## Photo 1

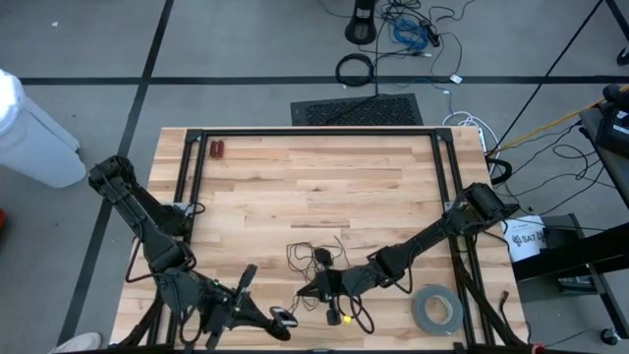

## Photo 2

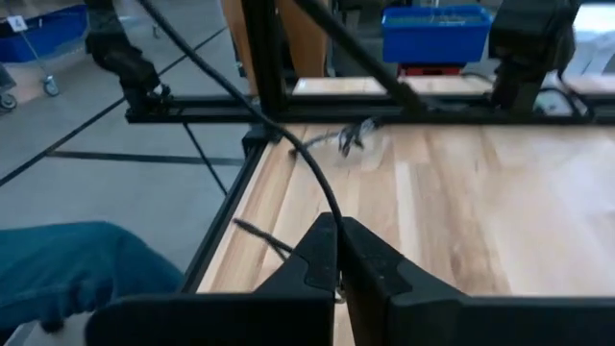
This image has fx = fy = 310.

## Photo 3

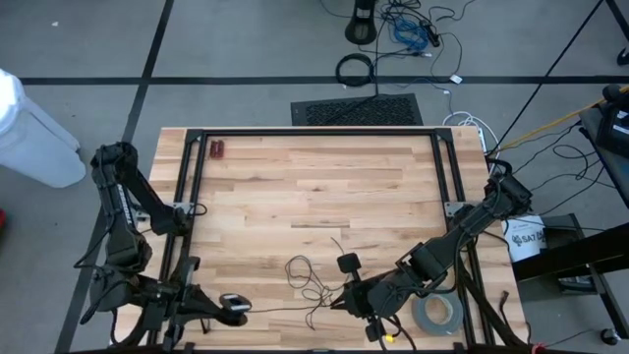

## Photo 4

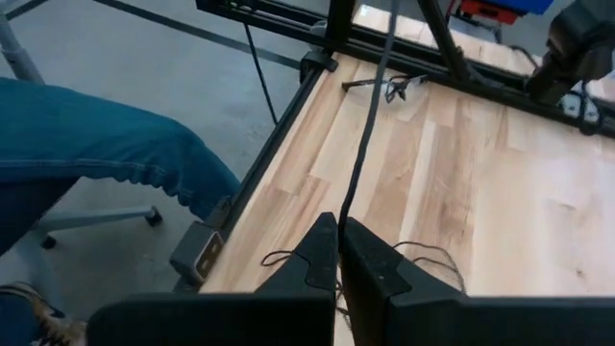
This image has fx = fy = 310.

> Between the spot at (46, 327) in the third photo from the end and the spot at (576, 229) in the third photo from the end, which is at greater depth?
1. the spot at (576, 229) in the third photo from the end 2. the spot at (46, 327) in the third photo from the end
2
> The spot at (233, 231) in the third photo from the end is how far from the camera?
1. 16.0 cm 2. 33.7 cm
2
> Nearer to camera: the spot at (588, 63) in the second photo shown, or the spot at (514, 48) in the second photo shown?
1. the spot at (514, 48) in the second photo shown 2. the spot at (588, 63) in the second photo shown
1
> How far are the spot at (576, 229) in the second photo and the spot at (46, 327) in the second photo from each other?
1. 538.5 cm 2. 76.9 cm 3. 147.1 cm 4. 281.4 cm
3
